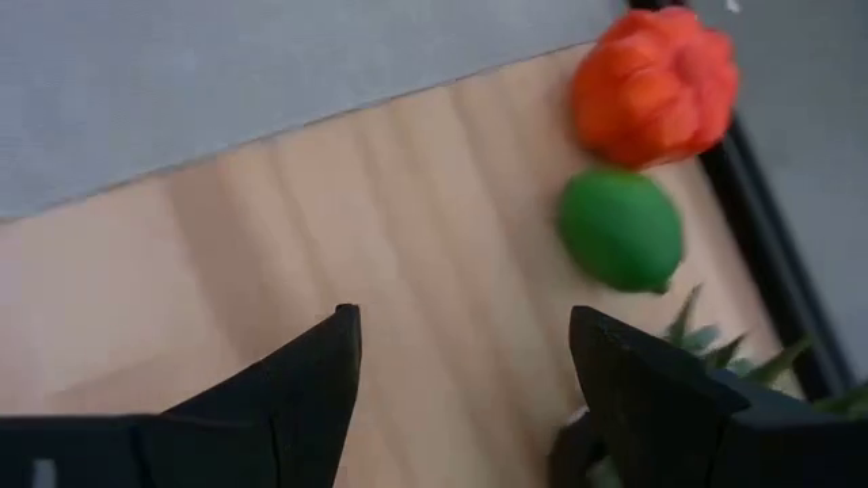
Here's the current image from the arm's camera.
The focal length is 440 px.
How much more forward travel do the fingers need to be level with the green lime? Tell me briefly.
0.092 m along the approach axis.
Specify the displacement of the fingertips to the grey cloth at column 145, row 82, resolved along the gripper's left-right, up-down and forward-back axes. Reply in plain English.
Approximately 0.140 m to the left, 0.056 m up and 0.115 m forward.
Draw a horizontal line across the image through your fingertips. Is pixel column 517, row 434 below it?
Yes.
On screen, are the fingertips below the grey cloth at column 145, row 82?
Yes.
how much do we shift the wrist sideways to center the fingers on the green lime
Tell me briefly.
Approximately 0.073 m to the right.
